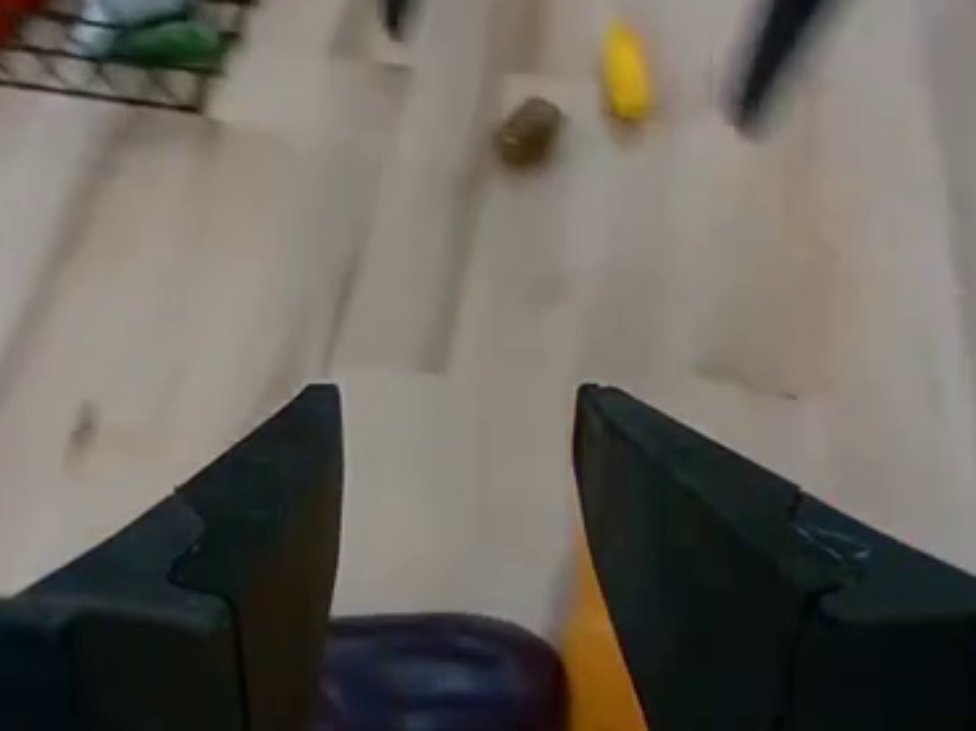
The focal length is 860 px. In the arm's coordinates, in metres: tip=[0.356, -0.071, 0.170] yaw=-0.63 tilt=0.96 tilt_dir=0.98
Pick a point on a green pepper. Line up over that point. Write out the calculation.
Green pepper: pixel (180, 43)
Where the gripper would land: (454, 650)
Offset right in the picture ≈ -0.118 m
Offset up in the picture ≈ 0.277 m
Picture right, in the arm's axes = (cos(yaw), sin(yaw)) = (cos(-0.63), sin(-0.63)) = (0.808, -0.589)
Picture up, in the arm's axes = (-sin(yaw), cos(yaw)) = (0.589, 0.808)
Move = offset right × picture right + offset up × picture up = -0.118 × (0.808, -0.589) + 0.277 × (0.589, 0.808) = (0.068, 0.293) m
Target = tip + move = (0.356, -0.071) + (0.068, 0.293) = (0.424, 0.222) m
Length of the move = √(0.068² + 0.293²) = 0.301 m
Lined up before the move (within 0.02 m)? 0.301 ≥ 0.02, so no
